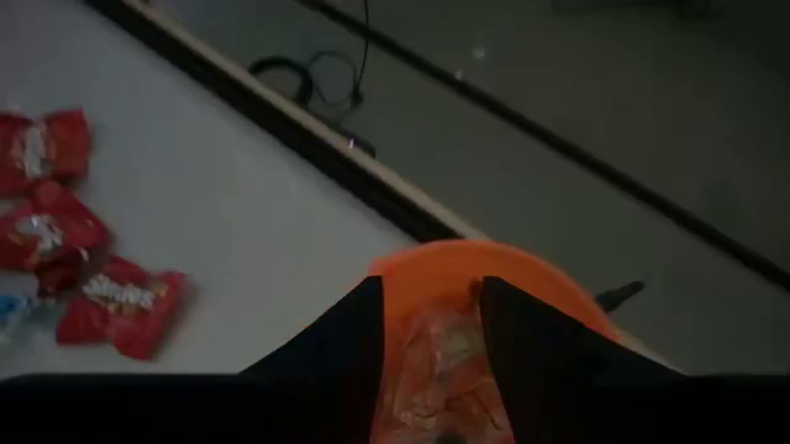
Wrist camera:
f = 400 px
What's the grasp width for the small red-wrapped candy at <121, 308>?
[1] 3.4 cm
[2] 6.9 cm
2

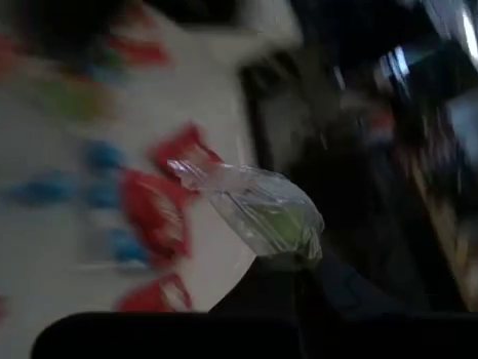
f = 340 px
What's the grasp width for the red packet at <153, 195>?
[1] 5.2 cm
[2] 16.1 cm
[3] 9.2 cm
1

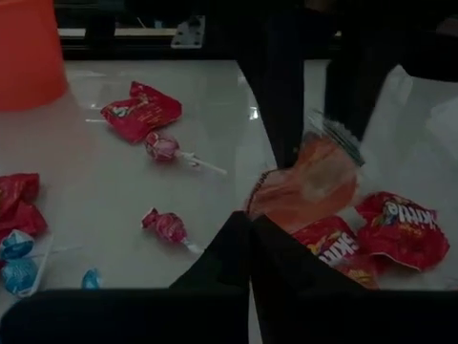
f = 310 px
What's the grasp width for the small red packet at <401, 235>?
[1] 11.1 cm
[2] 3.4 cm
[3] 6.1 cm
3

